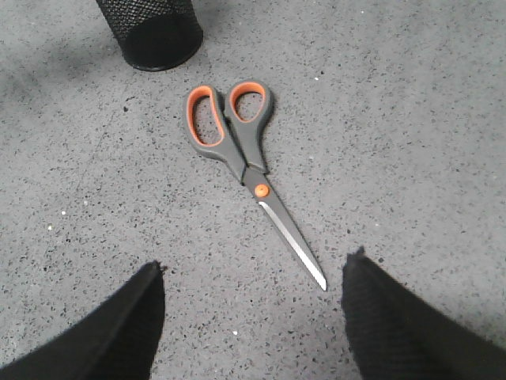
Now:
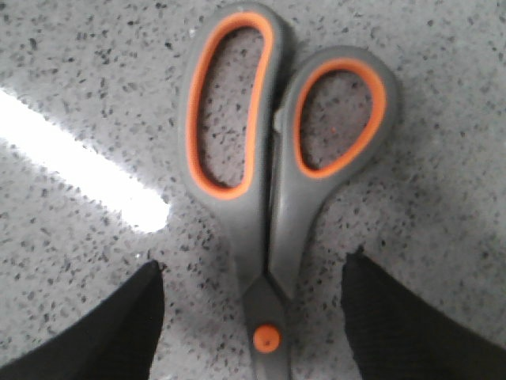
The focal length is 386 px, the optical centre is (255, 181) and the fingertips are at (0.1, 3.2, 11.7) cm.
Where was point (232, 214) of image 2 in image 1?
[221, 148]
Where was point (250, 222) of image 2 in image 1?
[230, 146]
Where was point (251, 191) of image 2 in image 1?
[226, 137]
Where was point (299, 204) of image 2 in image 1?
[247, 132]
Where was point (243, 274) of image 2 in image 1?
[237, 167]
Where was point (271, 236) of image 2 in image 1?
[242, 149]
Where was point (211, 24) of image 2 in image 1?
[187, 96]
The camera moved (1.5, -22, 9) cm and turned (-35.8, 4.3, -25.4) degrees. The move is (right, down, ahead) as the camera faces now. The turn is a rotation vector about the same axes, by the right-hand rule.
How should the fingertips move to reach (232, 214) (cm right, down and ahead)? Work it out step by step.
In image 1: (221, 148)
Lens distortion: small
Corrected for the turn = (221, 148) rotated by (35.8, -4.3, 25.4) degrees = (266, -168)
Disparity in y = -168 − 214 = -382 px
Pixels from centre = -168 − 181 = -349 px
Depth = (focal length × move down − pixels from centre × move ahead) / disparity = (386 × (-22) − (-349) × 9) / (-382) = (-8492 − (-3141)) / (-382) = -5351 / (-382) = 14.0 cm
Right of the camera = (x − centre x) × depth / focal length = (232 − 255) × 14.0 / 386 = -0.8 cm
Down from the camera = (y − centre y) × depth / focal length = (214 − 181) × 14.0 / 386 = 1.2 cm
From the fingertips = (right, down, depth) − fingertips = (-0.8, 1.2, 14.0) − (0.1, 3.2, 11.7) = (-0.9, -2.0, 2.3) cm
Between the fingers? no
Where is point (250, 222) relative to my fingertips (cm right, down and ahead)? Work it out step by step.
In image 1: (230, 146)
Lens distortion: small
Corrected for the turn = (230, 146) rotated by (35.8, -4.3, 25.4) degrees = (278, -165)
Disparity in y = -165 − 222 = -387 px
Pixels from centre = -165 − 181 = -346 px
Depth = (focal length × move down − pixels from centre × move ahead) / disparity = (386 × (-22) − (-346) × 9) / (-387) = (-8492 − (-3114)) / (-387) = -5378 / (-387) = 13.9 cm
Right of the camera = (x − centre x) × depth / focal length = (250 − 255) × 13.9 / 386 = -0.2 cm
Down from the camera = (y − centre y) × depth / focal length = (222 − 181) × 13.9 / 386 = 1.5 cm
From the fingertips = (right, down, depth) − fingertips = (-0.2, 1.5, 13.9) − (0.1, 3.2, 11.7) = (-0.3, -1.7, 2.2) cm
Between the fingers? no
